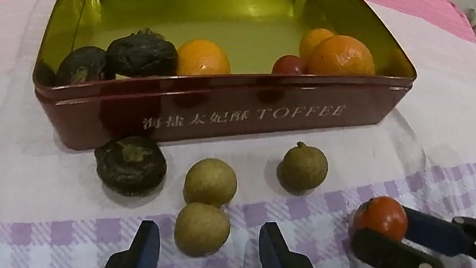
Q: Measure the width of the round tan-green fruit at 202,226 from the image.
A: 0.024 m
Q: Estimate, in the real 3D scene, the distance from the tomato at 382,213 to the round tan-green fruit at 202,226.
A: 0.095 m
